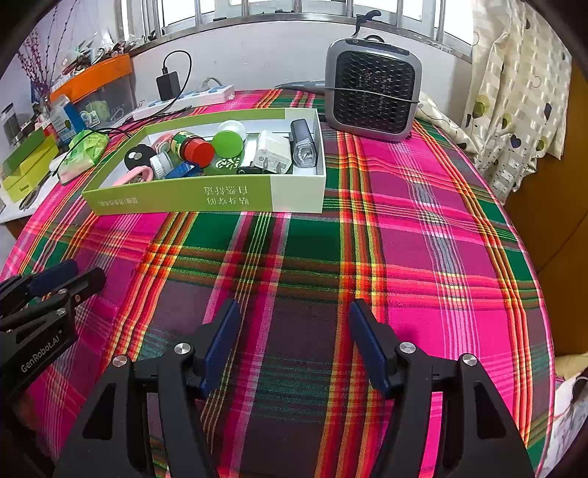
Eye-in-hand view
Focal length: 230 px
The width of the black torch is 21 millimeters.
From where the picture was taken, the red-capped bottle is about 189 millimeters away.
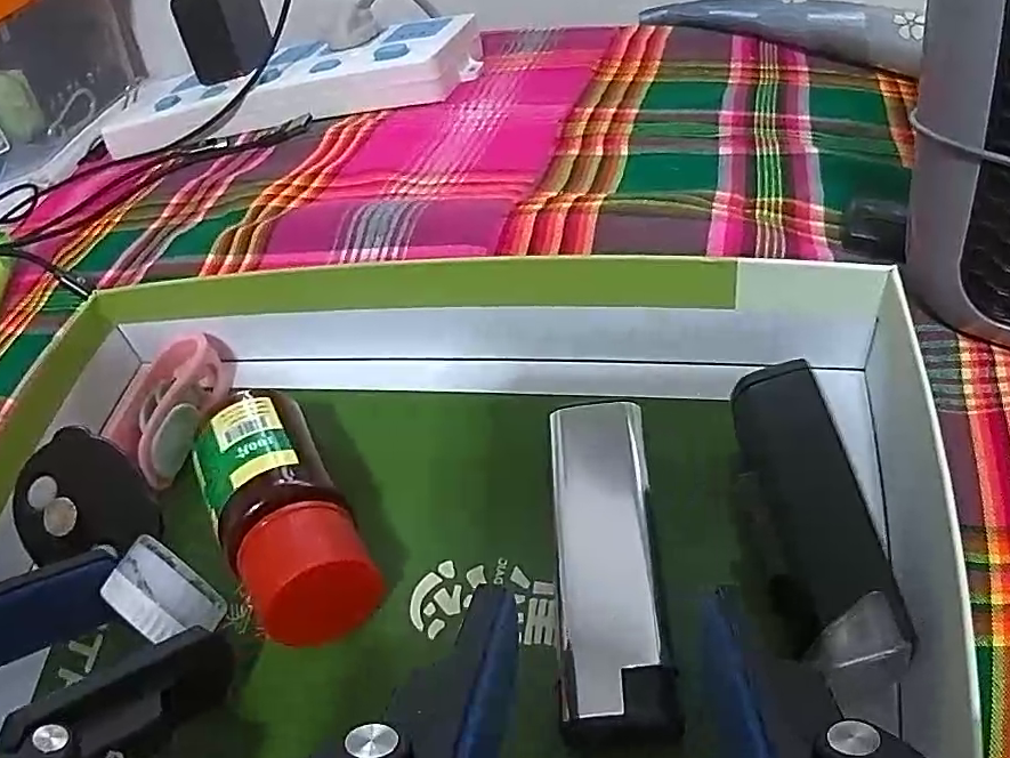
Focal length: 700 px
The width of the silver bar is 19 millimeters.
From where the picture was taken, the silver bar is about 137 millimeters away.
